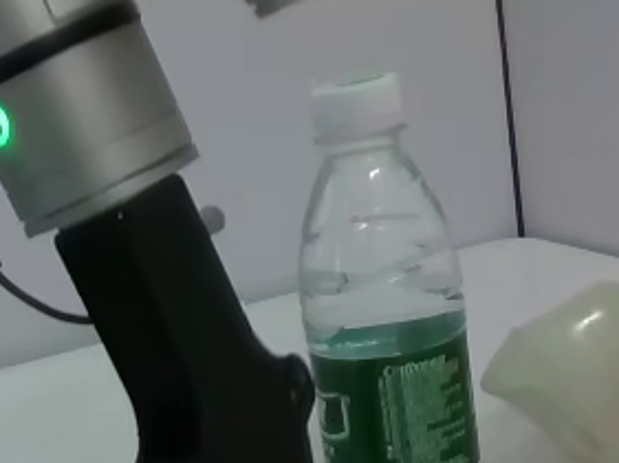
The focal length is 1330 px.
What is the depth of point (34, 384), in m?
0.830
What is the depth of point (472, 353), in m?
0.727
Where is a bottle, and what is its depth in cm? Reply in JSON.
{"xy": [379, 270], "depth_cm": 48.0}
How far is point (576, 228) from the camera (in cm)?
88.7
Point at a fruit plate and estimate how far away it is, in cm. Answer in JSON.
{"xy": [576, 369], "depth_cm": 56.9}
